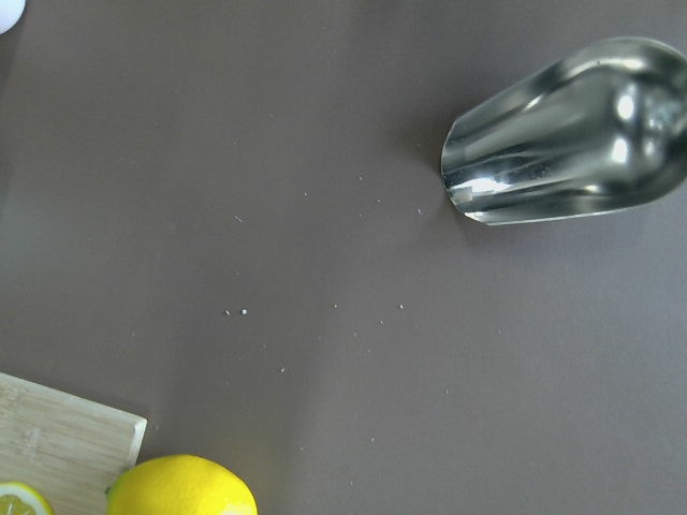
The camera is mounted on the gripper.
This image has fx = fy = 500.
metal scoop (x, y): (570, 134)
